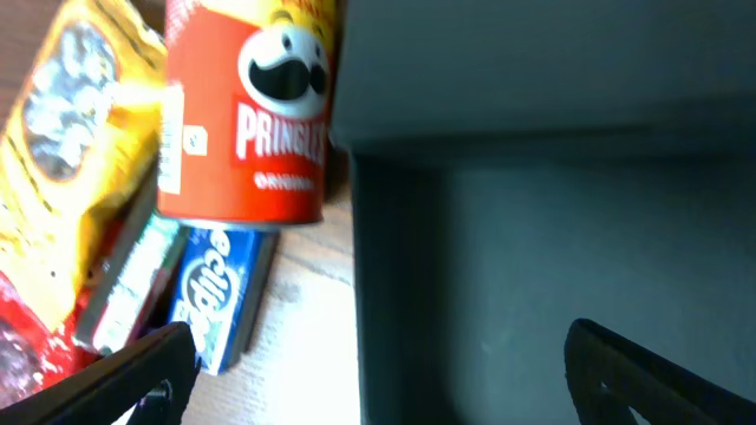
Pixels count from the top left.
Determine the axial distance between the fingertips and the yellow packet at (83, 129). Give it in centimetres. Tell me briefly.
Roughly 11.6 cm ahead of the tips.
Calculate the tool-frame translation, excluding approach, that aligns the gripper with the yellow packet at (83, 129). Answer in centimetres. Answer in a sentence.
Move the gripper 14.6 cm left and 2.9 cm up.
